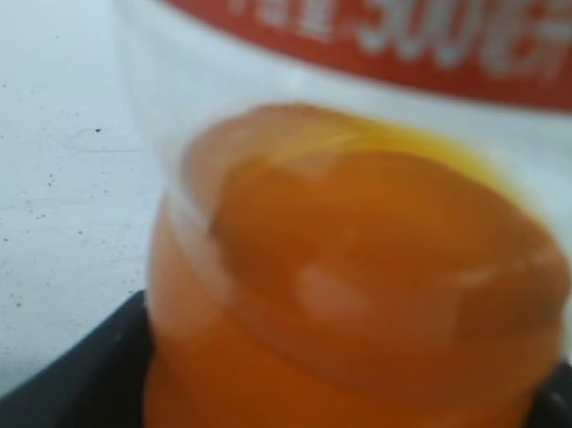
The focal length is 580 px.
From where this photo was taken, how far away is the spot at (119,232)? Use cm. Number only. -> 18.4
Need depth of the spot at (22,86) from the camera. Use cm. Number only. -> 24.7
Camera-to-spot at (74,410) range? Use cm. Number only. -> 7.6
